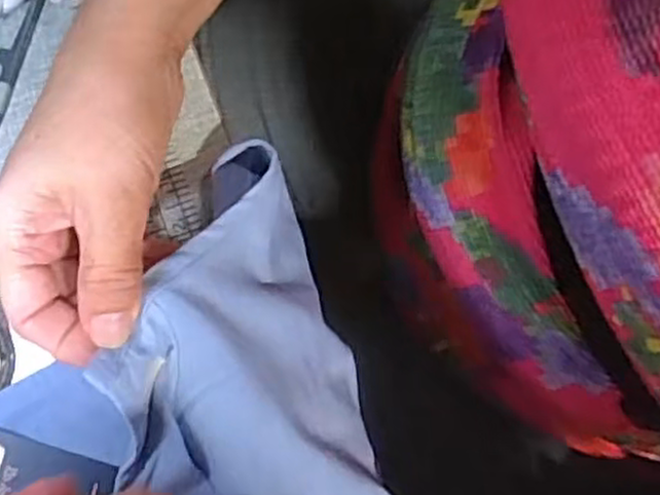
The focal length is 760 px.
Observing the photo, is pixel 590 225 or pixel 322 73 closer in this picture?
pixel 590 225

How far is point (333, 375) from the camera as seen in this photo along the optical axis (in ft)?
1.03

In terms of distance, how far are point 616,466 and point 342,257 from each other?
19.5 cm

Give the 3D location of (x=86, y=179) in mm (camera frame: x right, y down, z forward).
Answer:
(-78, -22, 235)

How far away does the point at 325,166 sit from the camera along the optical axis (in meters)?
0.53

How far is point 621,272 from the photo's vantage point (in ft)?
0.96

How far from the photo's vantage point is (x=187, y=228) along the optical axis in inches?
12.36

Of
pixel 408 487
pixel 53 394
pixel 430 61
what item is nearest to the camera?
pixel 53 394

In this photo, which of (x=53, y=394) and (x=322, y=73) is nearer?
(x=53, y=394)

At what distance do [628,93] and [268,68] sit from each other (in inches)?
11.33

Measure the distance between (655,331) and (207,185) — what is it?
0.565ft

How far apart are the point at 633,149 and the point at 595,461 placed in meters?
0.26

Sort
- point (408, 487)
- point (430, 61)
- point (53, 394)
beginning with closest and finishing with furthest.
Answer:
1. point (53, 394)
2. point (430, 61)
3. point (408, 487)

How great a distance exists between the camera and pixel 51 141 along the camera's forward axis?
233 millimetres

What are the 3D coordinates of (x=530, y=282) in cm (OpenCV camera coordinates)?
(8.5, 1.4, 36.1)

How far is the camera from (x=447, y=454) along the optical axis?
0.50 metres

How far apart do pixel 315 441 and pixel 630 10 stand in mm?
175

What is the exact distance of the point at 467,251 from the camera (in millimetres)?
374

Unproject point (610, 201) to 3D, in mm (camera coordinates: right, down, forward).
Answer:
(92, -17, 278)

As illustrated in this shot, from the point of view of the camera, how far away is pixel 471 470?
497 mm

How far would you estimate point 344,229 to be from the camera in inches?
20.98

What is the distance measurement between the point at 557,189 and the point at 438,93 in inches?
3.46

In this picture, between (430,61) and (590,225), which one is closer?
(590,225)
